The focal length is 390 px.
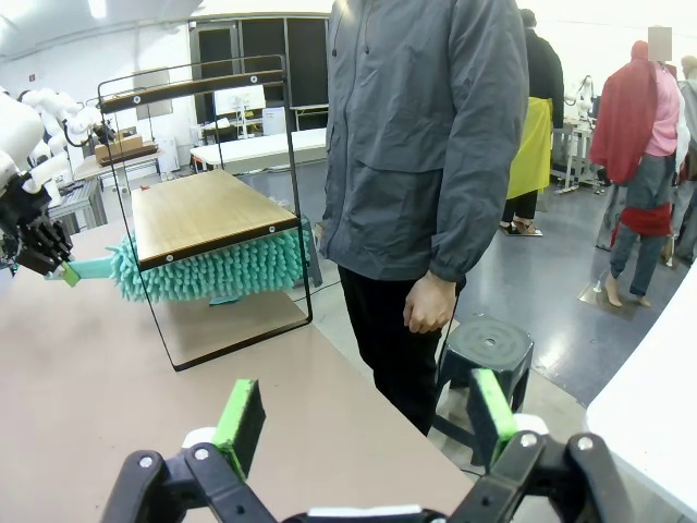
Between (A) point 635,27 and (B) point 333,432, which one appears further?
(A) point 635,27

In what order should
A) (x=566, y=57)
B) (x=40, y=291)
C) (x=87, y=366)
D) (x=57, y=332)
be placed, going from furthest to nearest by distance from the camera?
(x=566, y=57), (x=40, y=291), (x=57, y=332), (x=87, y=366)

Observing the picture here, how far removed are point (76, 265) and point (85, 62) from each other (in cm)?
658.4

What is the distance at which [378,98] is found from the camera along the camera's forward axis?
59.1 centimetres

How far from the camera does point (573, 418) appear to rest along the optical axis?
4.379 feet

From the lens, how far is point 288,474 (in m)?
0.34

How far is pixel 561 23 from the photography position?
4.57 metres

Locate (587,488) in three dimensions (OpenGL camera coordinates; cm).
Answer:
(5.8, -5.2, -7.2)

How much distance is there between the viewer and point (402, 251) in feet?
2.21

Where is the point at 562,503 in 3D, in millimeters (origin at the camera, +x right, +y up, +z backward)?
(59, -64, -83)

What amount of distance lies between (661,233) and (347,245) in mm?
2008

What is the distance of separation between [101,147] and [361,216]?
95.15 inches

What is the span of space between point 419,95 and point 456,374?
3.076 feet

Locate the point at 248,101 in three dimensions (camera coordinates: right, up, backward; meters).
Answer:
(-1.495, 2.544, -5.365)

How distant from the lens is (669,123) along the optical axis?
1421mm

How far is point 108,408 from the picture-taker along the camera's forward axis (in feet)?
1.34

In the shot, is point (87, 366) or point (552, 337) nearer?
point (87, 366)

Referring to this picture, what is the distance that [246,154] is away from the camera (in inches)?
75.39

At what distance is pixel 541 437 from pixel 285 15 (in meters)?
7.84

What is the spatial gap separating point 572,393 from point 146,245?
5.514ft

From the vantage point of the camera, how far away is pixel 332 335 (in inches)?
78.73

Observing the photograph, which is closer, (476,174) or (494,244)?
(476,174)

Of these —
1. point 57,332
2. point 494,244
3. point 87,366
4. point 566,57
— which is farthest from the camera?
point 566,57
